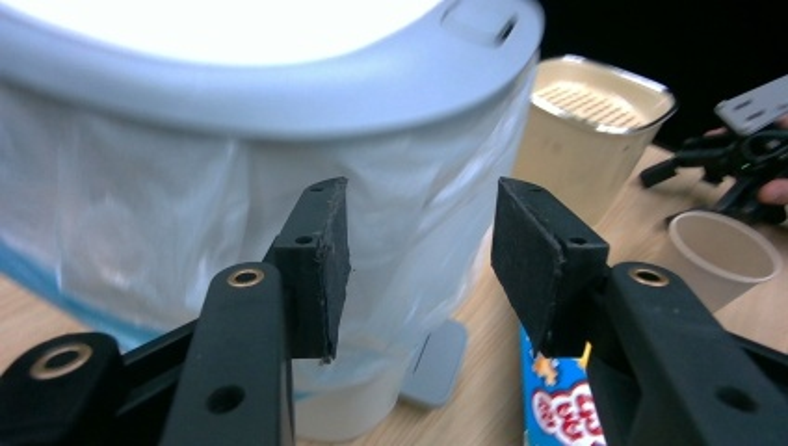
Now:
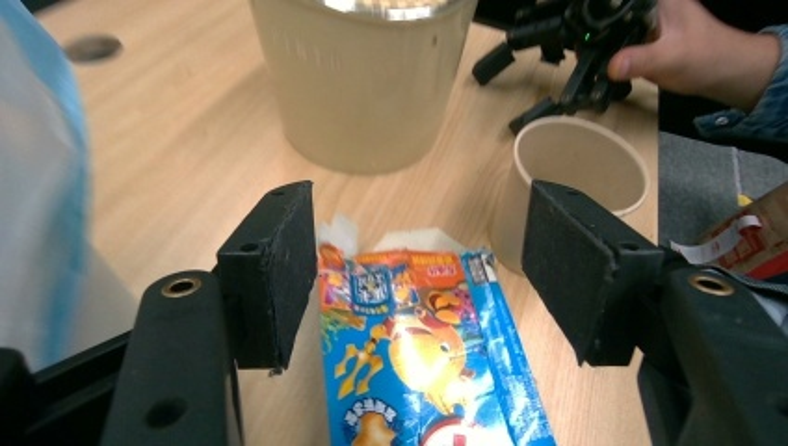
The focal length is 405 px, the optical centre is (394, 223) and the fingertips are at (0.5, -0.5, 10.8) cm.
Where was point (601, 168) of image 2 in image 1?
[740, 255]
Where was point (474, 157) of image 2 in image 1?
[631, 236]
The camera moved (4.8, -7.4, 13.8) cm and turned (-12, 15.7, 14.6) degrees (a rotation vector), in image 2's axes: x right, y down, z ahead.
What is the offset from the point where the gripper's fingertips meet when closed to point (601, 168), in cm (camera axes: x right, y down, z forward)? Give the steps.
Same point in image 1: (740, 255)
Lens distortion: small
Without the rotation = (740, 255) rotated by (12, -15.7, -14.6) degrees = (575, 109)
Disparity in y = 109 - 168 = -59 px
Pixels from centre = 109 - 223 = -114 px
Depth = (focal length * move down - pixels from centre * move ahead) / disparity = (405 * (-7.4) - (-114) * 13.8) / (-59) = (-2997 - (-1573.2)) / (-59) = -1423.8 / (-59) = 24.1 cm
Right of the camera = (x - centre x) * depth / focal length = (601 - 394) * 24.1 / 405 = 12.3 cm
Down from the camera = (y - centre y) * depth / focal length = (168 - 223) * 24.1 / 405 = -3.3 cm
From the fingertips = (right, down, depth) - fingertips = (12.3, -3.3, 24.1) - (0.5, -0.5, 10.8) = (11.8, -2.8, 13.3) cm
Would closing now pinch that exact spot? no
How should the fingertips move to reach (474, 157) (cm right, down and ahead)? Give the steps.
Same point in image 1: (631, 236)
Lens distortion: small
Without the rotation = (631, 236) rotated by (12, -15.7, -14.6) degrees = (491, 112)
Disparity in y = 112 - 157 = -45 px
Pixels from centre = 112 - 223 = -111 px
Depth = (focal length * move down - pixels from centre * move ahead) / disparity = (405 * (-7.4) - (-111) * 13.8) / (-45) = (-2997 - (-1531.8)) / (-45) = -1465.2 / (-45) = 32.6 cm
Right of the camera = (x - centre x) * depth / focal length = (474 - 394) * 32.6 / 405 = 6.4 cm
Down from the camera = (y - centre y) * depth / focal length = (157 - 223) * 32.6 / 405 = -5.3 cm
From the fingertips = (right, down, depth) - fingertips = (6.4, -5.3, 32.6) - (0.5, -0.5, 10.8) = (5.9, -4.8, 21.8) cm
Would closing now pinch that exact spot? no
